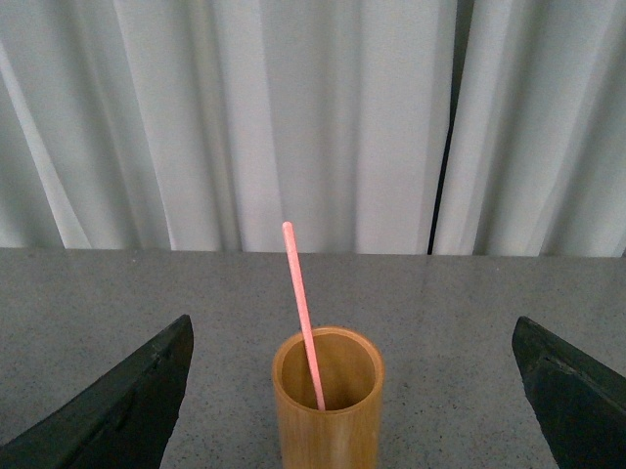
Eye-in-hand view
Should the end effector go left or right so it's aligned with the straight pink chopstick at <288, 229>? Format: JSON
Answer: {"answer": "left"}
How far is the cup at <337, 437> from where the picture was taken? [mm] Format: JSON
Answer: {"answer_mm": 261}
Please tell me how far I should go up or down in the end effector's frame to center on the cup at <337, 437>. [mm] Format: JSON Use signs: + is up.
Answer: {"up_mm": -177}
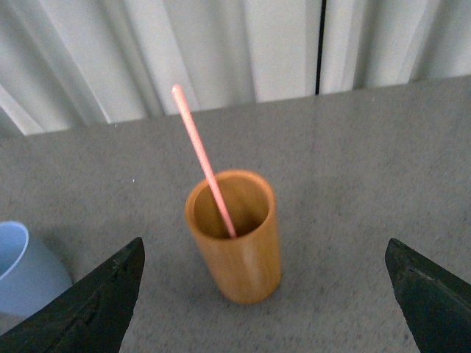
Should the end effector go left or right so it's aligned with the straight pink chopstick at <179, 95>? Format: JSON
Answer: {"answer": "left"}
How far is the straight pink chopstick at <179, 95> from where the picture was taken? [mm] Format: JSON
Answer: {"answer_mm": 253}
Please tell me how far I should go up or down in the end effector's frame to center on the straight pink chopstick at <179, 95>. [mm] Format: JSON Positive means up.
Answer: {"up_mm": 6}
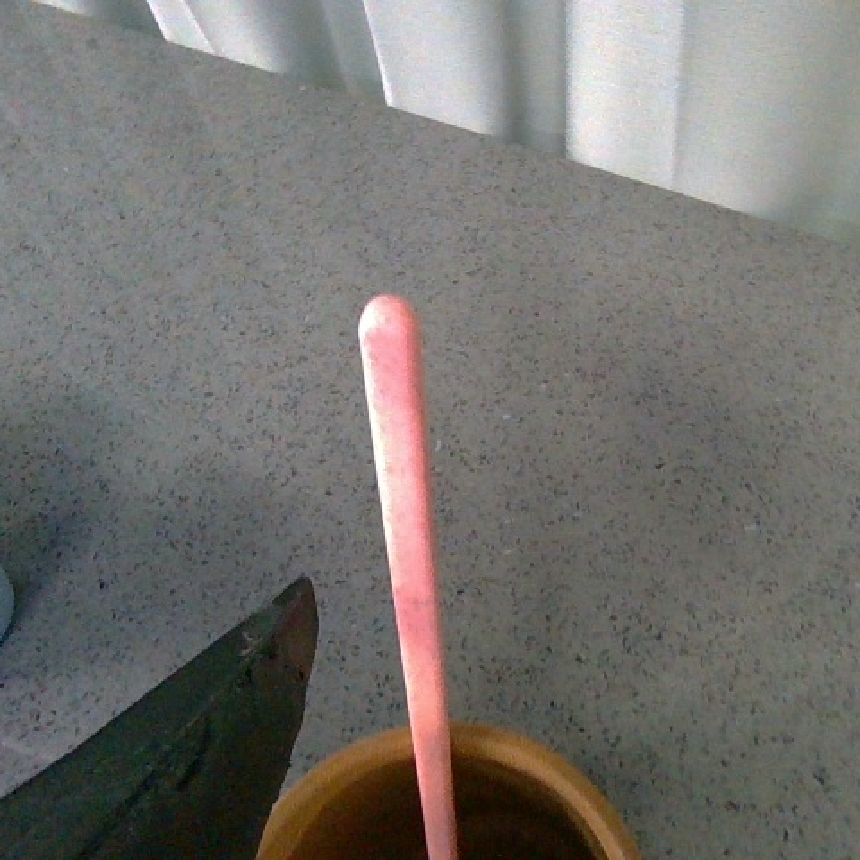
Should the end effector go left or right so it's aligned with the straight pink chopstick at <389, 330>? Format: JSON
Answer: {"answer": "left"}
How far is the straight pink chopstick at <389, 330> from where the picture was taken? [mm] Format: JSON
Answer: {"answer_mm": 91}
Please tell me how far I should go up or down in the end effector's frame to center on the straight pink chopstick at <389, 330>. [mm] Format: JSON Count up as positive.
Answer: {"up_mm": 36}
